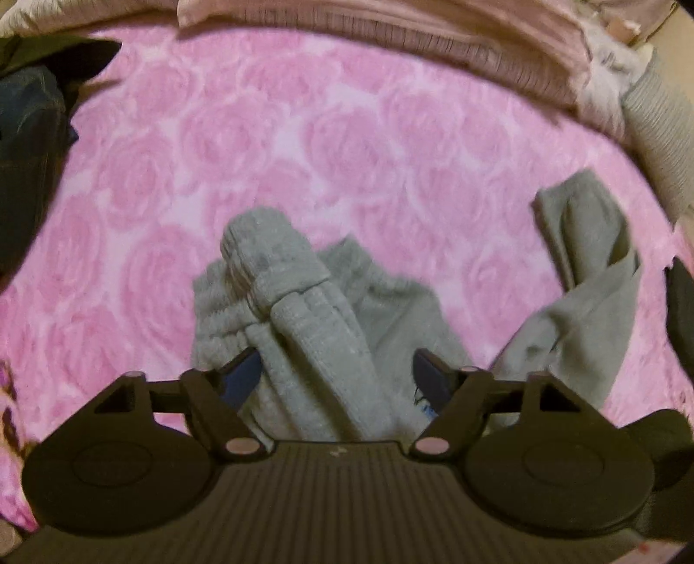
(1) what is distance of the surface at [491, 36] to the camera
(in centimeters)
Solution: 37.8 cm
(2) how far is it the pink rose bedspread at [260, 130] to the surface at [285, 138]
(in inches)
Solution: 1.2 in
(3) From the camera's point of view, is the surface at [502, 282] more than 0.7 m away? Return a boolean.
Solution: false
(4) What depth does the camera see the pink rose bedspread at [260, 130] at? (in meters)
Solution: 0.329 m
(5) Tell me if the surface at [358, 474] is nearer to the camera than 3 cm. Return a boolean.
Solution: false
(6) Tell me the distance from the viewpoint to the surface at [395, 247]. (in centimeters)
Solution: 31.9 cm
